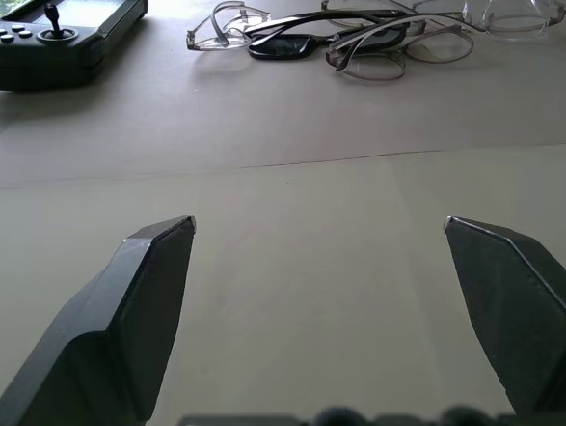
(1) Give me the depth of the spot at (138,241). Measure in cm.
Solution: Close to 7.7 centimetres.
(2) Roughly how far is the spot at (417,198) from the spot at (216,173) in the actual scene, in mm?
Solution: The distance is about 121 millimetres.
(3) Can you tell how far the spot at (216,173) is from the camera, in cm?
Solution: The spot at (216,173) sits about 23.8 centimetres away.
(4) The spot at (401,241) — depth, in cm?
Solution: Depth: 18.8 centimetres.
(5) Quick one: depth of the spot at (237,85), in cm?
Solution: The camera is 32.9 centimetres from the spot at (237,85).
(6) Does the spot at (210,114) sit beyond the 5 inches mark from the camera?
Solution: yes
